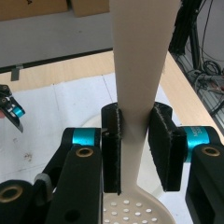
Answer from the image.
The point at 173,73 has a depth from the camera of 0.55 m.
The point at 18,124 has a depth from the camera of 0.29 m.
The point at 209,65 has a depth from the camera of 1.41 m.
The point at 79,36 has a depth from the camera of 1.60 m.
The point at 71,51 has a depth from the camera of 1.51 m.
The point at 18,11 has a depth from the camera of 1.64 m.
